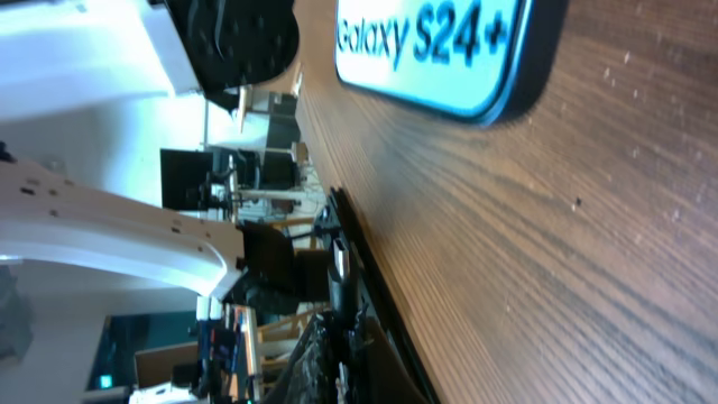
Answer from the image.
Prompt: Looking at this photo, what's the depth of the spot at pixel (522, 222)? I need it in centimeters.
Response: around 23.8 centimeters

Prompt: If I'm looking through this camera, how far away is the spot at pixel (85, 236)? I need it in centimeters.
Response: around 28.4 centimeters

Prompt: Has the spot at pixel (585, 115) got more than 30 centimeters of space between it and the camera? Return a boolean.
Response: false

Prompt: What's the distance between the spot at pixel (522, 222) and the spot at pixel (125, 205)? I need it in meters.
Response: around 0.316 meters

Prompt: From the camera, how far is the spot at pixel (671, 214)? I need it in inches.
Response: around 6.3 inches

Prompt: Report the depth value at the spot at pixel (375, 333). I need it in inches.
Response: around 3.1 inches

